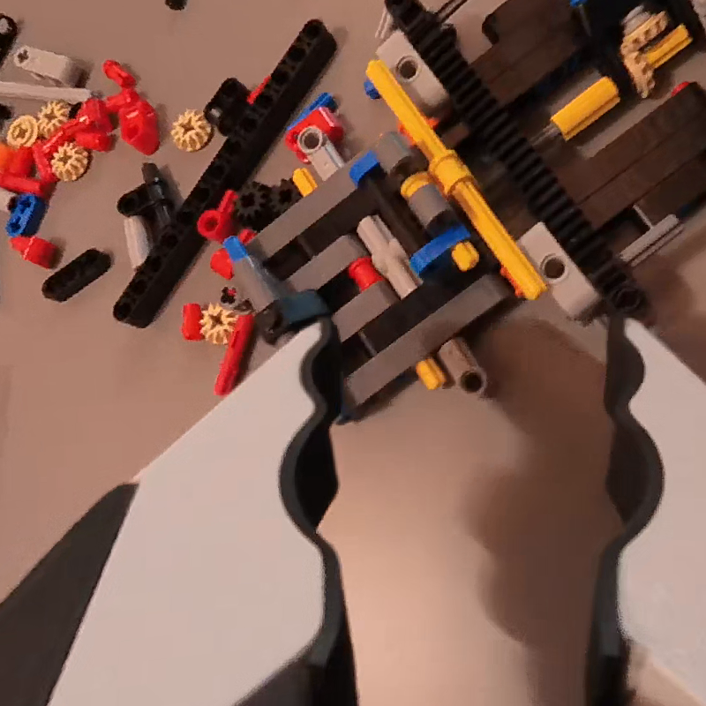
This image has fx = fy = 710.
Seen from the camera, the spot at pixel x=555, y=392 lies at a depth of 16.7 cm.
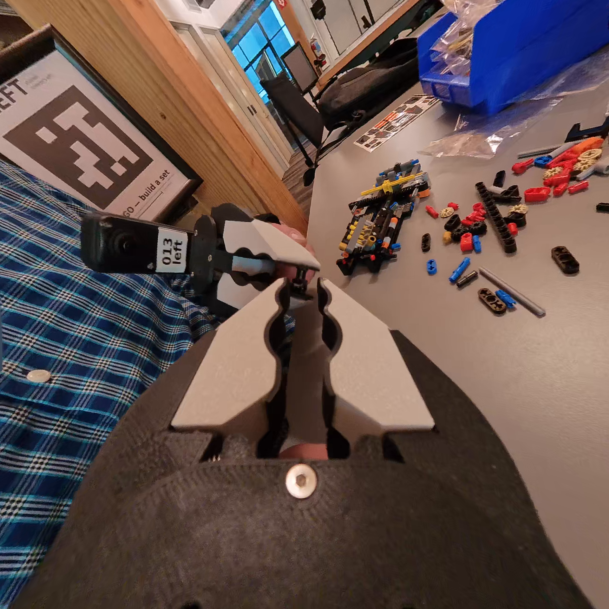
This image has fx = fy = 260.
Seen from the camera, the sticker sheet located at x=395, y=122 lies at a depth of 54.4 cm.
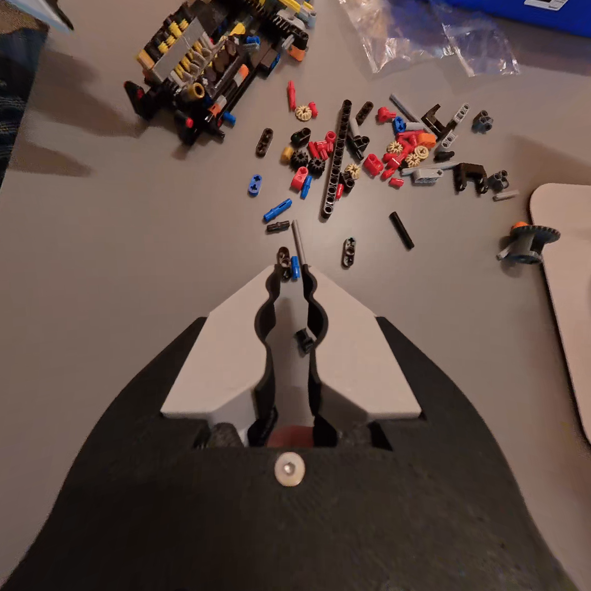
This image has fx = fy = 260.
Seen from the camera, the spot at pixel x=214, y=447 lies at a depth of 5.3 cm.
